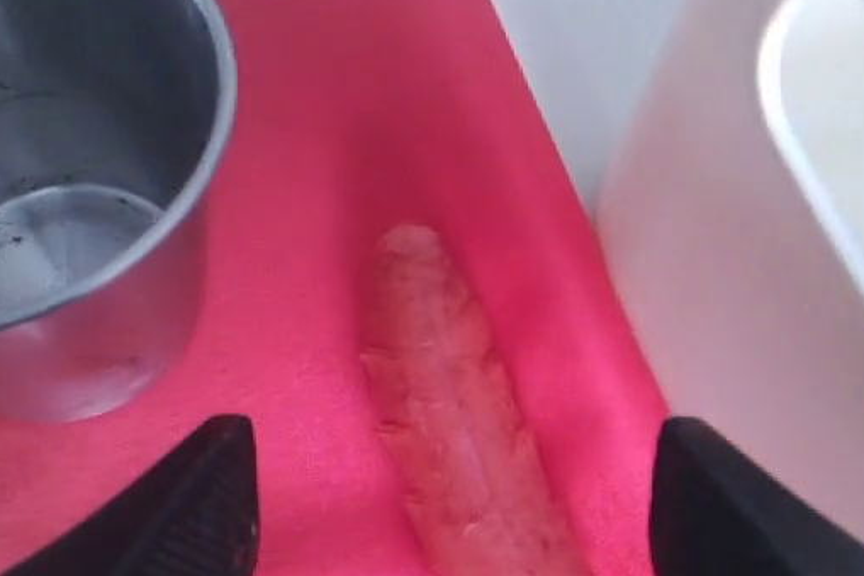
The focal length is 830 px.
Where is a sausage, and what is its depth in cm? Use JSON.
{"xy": [472, 515], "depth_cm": 16.2}
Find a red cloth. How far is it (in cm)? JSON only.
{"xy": [338, 73], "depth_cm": 21.5}
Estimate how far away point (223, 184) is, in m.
0.20
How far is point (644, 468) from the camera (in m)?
0.18
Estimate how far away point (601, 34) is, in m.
0.24
